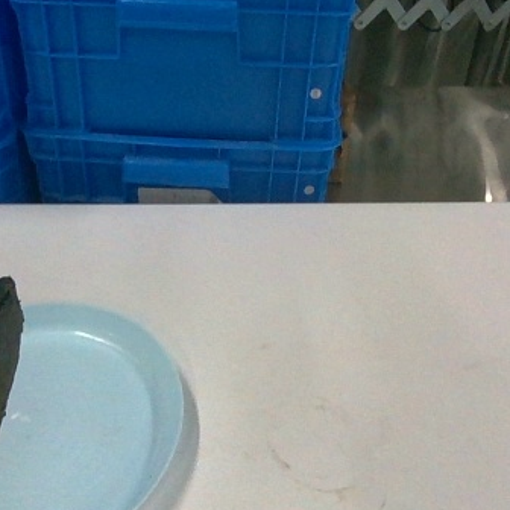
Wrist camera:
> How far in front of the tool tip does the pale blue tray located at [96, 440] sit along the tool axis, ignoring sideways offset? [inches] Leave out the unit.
5.9
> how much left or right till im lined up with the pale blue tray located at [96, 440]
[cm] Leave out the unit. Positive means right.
-7.9
